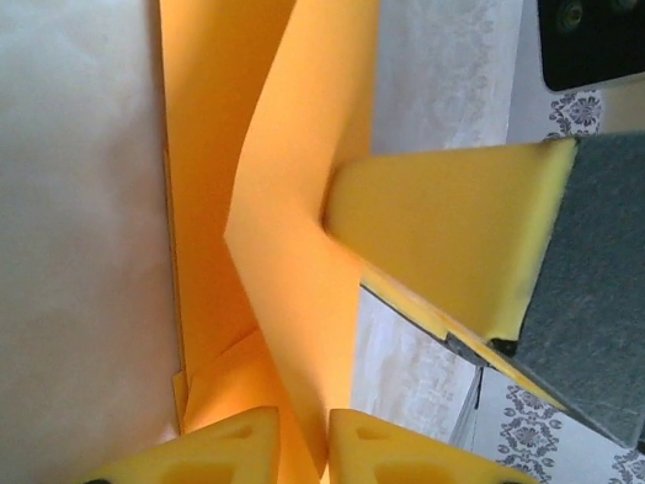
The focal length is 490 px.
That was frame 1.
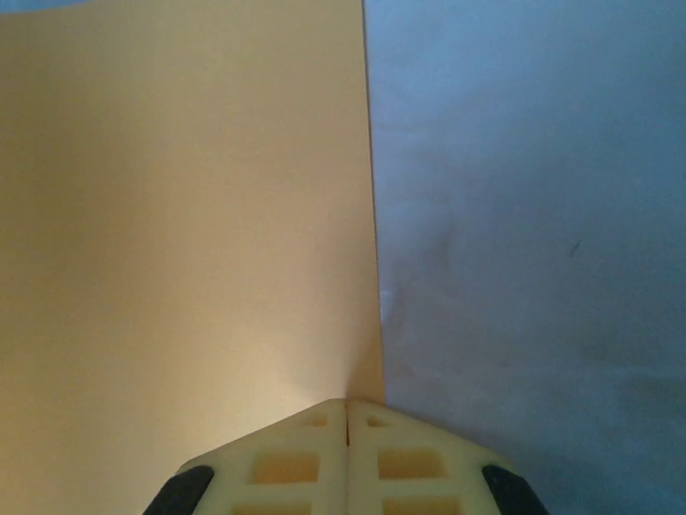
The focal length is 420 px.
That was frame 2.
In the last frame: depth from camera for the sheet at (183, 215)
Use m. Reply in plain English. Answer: About 0.099 m from the camera.
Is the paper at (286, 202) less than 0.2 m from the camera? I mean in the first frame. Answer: yes
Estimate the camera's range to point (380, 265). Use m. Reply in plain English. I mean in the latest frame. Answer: Maybe 0.076 m.
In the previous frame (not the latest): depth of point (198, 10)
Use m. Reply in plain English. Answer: I'd estimate 0.081 m.
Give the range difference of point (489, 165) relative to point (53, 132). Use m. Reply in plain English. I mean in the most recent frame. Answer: Approximately -0.045 m.
